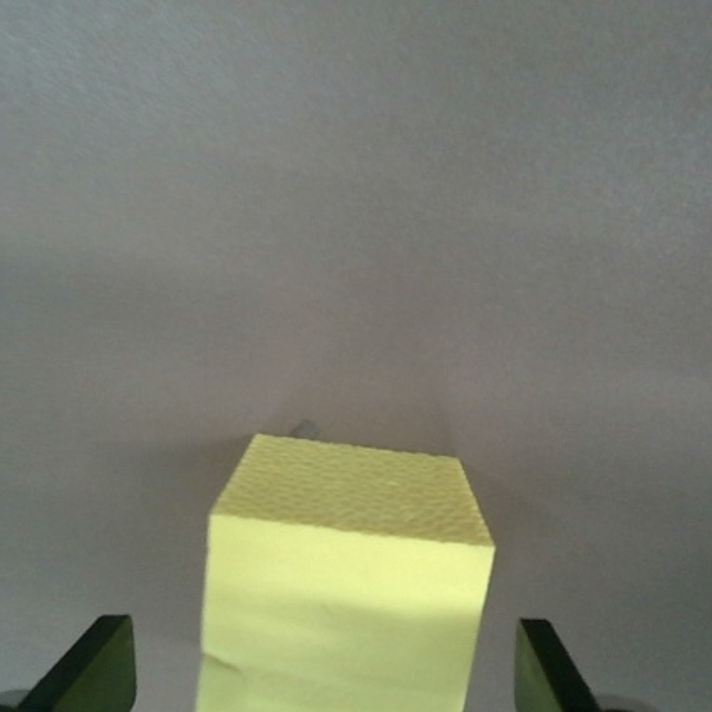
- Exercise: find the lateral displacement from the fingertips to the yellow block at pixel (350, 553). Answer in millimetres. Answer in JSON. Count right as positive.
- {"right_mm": 8}
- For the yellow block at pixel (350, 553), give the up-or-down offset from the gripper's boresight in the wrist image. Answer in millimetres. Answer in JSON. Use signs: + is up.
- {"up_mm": 37}
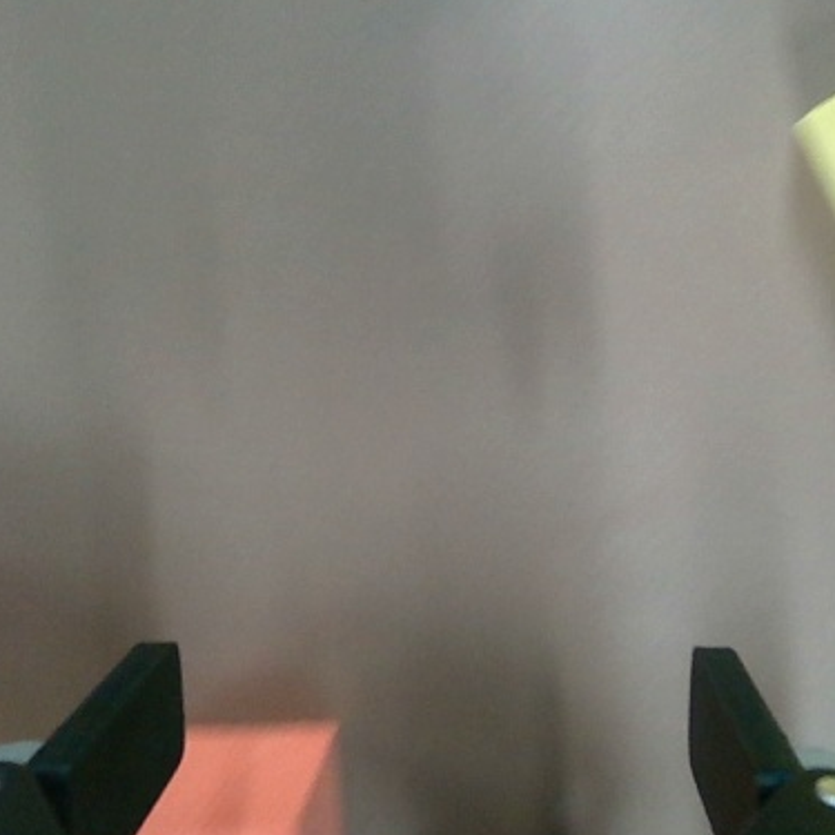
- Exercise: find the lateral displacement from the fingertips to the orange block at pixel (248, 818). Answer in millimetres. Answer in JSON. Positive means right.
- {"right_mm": -50}
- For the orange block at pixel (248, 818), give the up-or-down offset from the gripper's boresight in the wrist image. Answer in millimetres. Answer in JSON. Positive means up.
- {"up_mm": -54}
